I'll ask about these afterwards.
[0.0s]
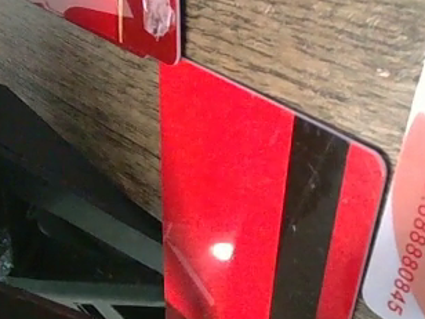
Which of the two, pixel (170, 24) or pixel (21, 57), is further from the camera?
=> pixel (21, 57)
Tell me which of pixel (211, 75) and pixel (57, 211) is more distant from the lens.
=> pixel (57, 211)
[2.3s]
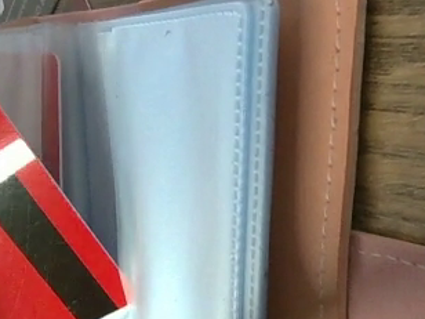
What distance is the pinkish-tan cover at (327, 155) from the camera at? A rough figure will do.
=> around 9 centimetres
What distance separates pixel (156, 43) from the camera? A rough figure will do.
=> around 11 centimetres
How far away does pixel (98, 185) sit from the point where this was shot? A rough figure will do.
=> around 13 centimetres
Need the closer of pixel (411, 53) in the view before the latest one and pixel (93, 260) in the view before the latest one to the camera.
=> pixel (411, 53) in the view before the latest one
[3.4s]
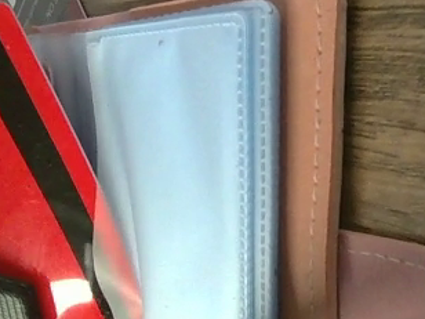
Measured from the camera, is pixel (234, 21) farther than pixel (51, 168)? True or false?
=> false
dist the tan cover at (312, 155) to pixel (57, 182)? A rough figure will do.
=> around 8 centimetres
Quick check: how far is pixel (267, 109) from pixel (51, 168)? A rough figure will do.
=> around 7 centimetres
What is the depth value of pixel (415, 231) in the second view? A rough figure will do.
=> around 8 centimetres
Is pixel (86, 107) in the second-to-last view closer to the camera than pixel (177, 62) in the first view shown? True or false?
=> false
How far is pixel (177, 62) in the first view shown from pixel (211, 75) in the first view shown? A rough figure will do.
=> around 1 centimetre
